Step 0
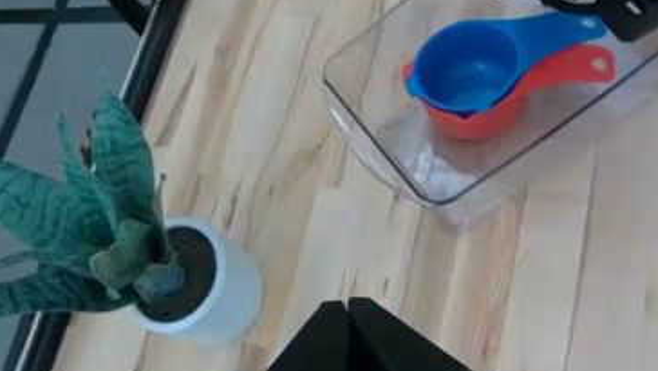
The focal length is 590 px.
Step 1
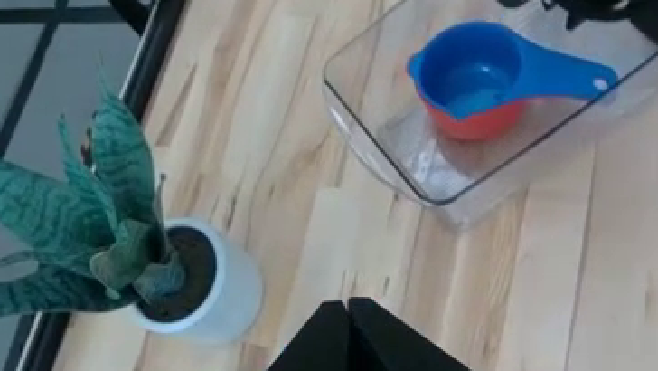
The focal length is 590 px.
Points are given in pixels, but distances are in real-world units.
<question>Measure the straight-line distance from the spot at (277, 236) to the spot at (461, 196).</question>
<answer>16.3 cm</answer>
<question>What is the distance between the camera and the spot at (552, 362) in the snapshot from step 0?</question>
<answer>41.3 cm</answer>
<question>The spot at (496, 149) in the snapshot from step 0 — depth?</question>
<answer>49.1 cm</answer>
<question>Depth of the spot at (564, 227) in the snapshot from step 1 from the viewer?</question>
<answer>44.8 cm</answer>
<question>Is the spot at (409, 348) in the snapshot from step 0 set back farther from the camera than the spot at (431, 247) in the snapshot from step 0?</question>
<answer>no</answer>
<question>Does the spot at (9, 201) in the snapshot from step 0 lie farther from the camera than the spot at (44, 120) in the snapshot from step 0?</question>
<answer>no</answer>
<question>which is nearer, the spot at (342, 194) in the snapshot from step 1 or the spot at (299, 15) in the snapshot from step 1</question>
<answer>the spot at (342, 194) in the snapshot from step 1</answer>
